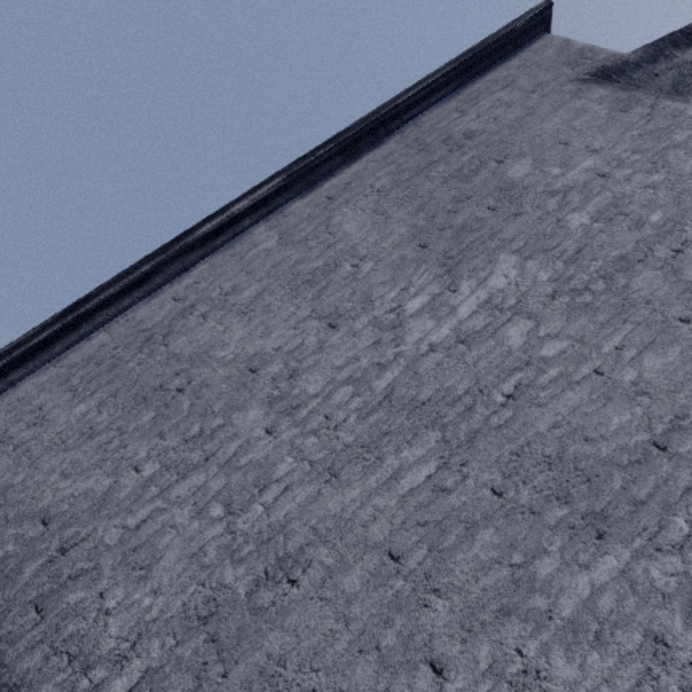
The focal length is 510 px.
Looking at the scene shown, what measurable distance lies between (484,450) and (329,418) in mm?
983

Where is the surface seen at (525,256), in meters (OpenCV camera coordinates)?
(1.33, -0.67, 3.72)

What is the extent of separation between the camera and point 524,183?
414 cm

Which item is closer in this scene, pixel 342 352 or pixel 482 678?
pixel 482 678

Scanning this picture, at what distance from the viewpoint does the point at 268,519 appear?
10.1ft

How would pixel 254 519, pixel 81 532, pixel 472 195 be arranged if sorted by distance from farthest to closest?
pixel 472 195 → pixel 81 532 → pixel 254 519

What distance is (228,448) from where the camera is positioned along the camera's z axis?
342 centimetres

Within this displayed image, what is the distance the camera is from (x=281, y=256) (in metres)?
4.34

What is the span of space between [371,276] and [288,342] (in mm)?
824

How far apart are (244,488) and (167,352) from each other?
1.38 metres

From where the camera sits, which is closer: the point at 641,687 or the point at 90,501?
the point at 641,687

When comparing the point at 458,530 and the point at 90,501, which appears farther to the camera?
the point at 90,501

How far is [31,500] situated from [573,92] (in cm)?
558

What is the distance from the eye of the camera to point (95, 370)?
4.10 m

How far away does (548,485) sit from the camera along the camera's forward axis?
9.21ft

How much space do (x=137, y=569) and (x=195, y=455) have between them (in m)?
0.71

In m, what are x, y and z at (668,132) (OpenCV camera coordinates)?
(2.67, -1.77, 4.08)

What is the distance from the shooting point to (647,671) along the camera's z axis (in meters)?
2.29

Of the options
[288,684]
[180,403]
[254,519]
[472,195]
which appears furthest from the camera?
[472,195]

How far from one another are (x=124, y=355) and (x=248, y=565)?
2.02m

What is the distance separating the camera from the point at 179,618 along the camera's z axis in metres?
2.90

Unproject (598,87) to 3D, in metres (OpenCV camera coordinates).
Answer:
(2.37, -2.44, 4.62)

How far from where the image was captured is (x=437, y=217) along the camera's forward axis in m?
4.16
